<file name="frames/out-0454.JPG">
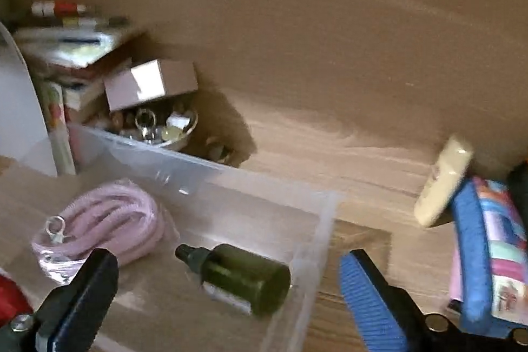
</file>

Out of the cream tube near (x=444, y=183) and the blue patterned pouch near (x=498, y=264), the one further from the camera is the cream tube.
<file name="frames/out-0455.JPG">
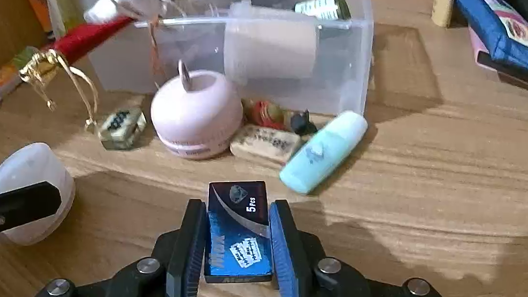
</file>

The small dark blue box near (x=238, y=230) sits 11 cm from the camera.
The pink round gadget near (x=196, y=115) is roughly 6 cm across.
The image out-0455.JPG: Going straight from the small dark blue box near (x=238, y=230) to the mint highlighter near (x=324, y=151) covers 8 cm.
